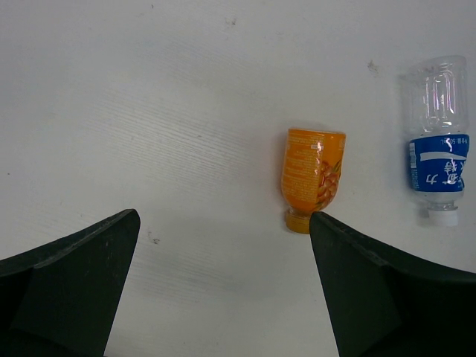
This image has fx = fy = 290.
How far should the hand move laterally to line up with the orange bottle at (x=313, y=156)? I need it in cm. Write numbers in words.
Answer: Right: eight centimetres.
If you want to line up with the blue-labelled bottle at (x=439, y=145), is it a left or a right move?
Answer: Right.
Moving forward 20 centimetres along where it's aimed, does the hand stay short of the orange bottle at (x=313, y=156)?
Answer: Nope.
